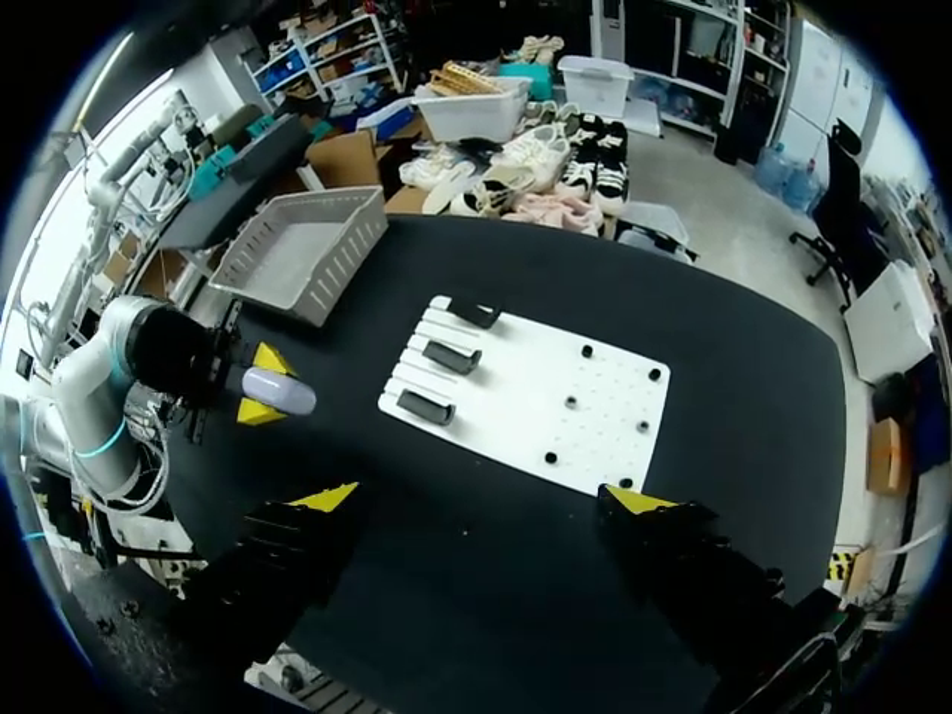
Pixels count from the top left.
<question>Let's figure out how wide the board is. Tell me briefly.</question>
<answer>Around 15.8 cm, I'd say.</answer>
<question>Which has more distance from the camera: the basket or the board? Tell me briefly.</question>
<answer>The basket, it's more distant.</answer>
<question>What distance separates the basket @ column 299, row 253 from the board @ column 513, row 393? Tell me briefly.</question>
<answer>It comes to 50.1 cm.</answer>
